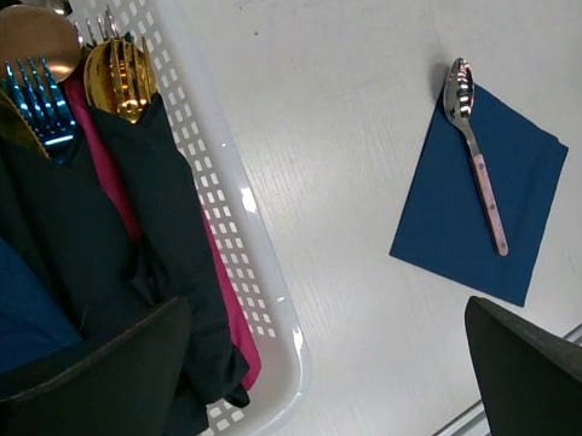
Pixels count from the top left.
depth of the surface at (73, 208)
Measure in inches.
9.8 inches
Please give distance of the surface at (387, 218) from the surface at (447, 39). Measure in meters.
0.186 meters
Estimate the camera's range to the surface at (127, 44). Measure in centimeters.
27.0 centimeters
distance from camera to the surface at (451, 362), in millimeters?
475 millimeters
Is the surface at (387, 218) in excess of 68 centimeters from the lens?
nope
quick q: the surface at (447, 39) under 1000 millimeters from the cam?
yep
